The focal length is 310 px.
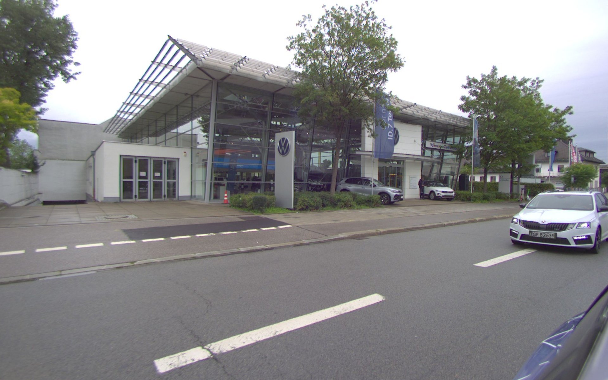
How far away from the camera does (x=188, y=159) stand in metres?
20.4

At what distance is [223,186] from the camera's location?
2133 centimetres

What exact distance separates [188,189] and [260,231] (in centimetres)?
1232

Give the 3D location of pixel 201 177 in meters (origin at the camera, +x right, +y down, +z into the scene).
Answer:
(-6.56, -0.56, 20.89)

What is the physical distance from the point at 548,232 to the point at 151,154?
19.1 metres

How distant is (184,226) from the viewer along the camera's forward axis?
389 inches

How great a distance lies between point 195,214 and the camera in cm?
1280

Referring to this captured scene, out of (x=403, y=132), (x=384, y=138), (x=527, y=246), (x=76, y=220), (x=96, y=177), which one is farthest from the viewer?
(x=403, y=132)

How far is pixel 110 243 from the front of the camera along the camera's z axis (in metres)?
7.64

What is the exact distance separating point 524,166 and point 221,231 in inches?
1318

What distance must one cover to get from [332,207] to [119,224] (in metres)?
9.95

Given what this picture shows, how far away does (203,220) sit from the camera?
445 inches

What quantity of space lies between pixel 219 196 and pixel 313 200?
21.9 feet

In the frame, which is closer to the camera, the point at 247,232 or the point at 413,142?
the point at 247,232

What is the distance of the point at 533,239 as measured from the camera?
7.83 metres

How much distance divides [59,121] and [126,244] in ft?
132

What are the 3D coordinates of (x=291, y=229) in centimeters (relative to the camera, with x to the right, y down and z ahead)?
(-27, 135, 1017)

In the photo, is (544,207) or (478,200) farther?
(478,200)

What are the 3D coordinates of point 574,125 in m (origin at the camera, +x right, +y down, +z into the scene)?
(25.84, -5.52, 29.61)

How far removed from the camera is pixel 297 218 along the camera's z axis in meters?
12.6

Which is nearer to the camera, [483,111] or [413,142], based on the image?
[413,142]

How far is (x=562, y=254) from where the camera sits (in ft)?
23.5

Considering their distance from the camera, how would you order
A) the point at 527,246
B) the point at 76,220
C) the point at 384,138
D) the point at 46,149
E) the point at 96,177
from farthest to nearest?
the point at 46,149 → the point at 96,177 → the point at 384,138 → the point at 76,220 → the point at 527,246
